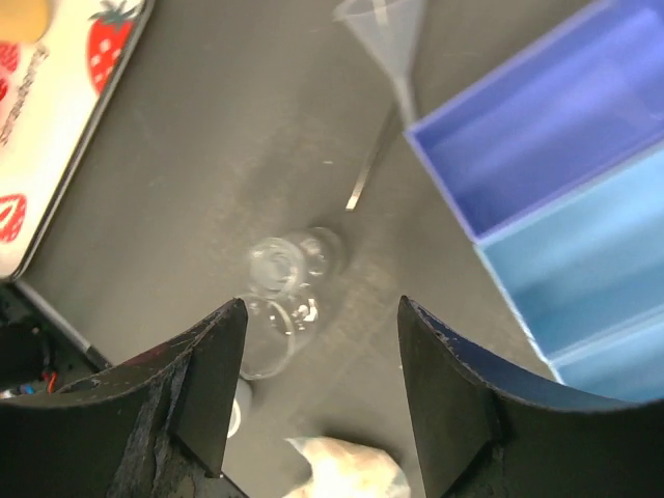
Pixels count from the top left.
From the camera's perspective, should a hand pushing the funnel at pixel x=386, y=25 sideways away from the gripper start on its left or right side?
left
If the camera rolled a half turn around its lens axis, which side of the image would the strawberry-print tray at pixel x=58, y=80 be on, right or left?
right
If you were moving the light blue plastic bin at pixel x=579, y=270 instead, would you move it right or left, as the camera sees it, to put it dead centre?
left
